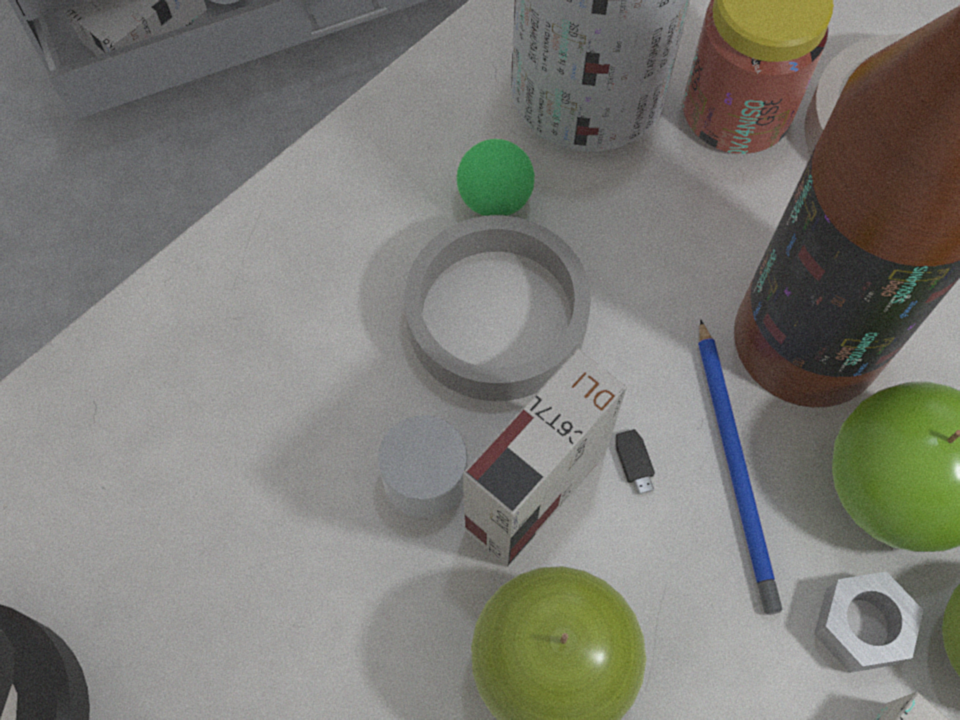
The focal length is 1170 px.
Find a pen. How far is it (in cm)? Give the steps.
Pixel: (739, 474)
Edge pixels: (700, 320), (774, 613)
Apparent size = √((774 − 700)² + (613 − 320)²) = 302 px
Actual size ≈ 14.8 cm
Depth = focal length × actual size / apparent size = 1170 × 14.8 / 302 = 57.3 cm
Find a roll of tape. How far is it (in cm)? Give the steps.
Pixel: (495, 240)
Edge pixels: (497, 215), (497, 400)
Apparent size = 400 − 215 = 185 px
Actual size ≈ 9.5 cm
Depth = focal length × actual size / apparent size = 1170 × 9.5 / 185 = 60.1 cm
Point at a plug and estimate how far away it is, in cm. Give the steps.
Pixel: (635, 460)
Edge pixels: (625, 431), (646, 492)
Apparent size = √((646 − 625)² + (492 − 431)²) = 65 px
Actual size ≈ 3.1 cm
Depth = focal length × actual size / apparent size = 1170 × 3.1 / 65 = 55.8 cm
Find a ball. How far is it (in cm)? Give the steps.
Pixel: (495, 179)
Edge pixels: (456, 177), (534, 177)
Apparent size = 534 − 456 = 78 px
Actual size ≈ 4.0 cm
Depth = focal length × actual size / apparent size = 1170 × 4.0 / 78 = 60.0 cm
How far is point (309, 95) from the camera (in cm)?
178.2
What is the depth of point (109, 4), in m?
1.618
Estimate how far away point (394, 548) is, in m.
0.547
